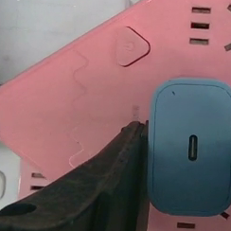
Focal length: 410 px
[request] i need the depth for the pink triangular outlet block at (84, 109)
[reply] 17.9 centimeters
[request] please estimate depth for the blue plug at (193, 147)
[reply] 12.6 centimeters
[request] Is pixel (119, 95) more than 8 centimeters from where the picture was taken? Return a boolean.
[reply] True
